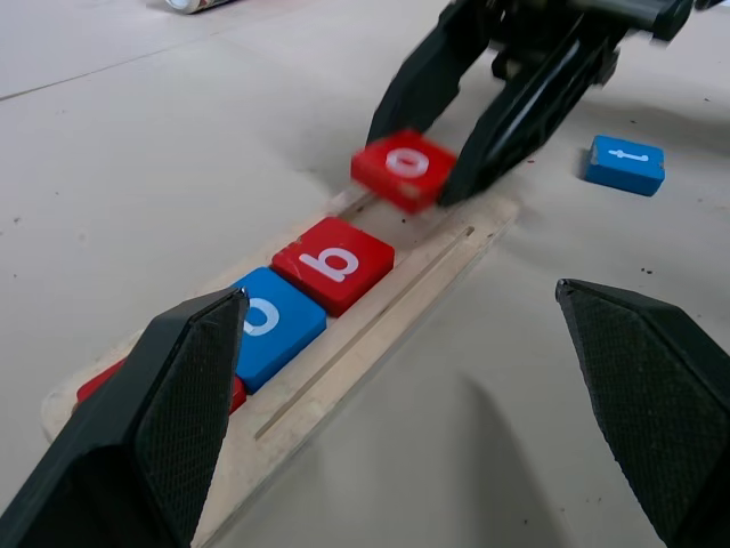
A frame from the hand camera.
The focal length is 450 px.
Query: On which side should I place a label so it sits over the blue tile located at [622, 164], right or left?
Result: right
Query: If the blue tile located at [622, 164] tows the block located at [335, 262] behind it, which way is the pair heading in the image, right or left?
Result: right
